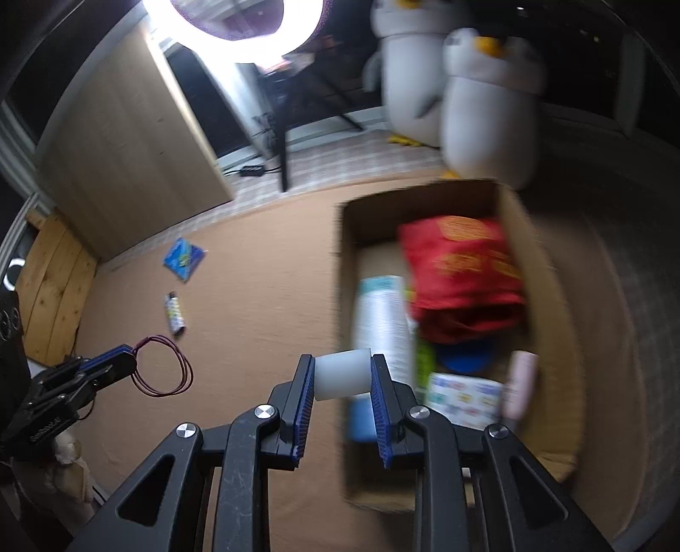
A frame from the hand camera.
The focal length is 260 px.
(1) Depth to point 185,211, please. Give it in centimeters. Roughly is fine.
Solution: 44 cm.
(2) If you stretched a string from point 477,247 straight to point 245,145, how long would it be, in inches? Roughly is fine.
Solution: 20 in.
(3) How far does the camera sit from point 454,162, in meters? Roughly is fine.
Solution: 0.26 m.
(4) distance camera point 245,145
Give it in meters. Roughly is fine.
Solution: 0.47 m.
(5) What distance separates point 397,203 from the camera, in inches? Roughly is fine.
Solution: 10 in.
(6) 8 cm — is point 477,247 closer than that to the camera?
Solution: No.
